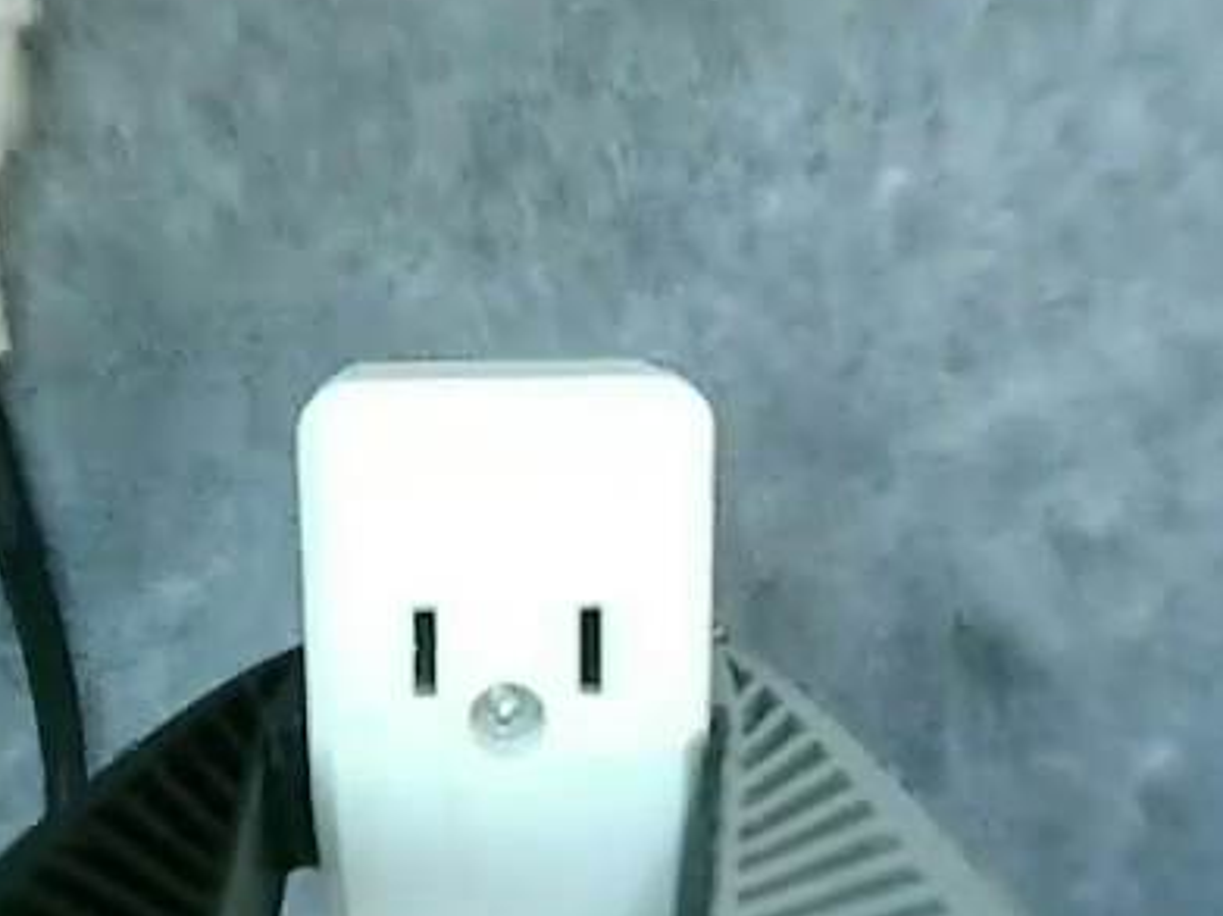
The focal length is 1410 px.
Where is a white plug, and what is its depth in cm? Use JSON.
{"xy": [505, 517], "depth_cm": 11.1}
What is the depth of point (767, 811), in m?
0.105
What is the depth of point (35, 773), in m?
0.168
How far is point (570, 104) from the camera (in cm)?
13.8
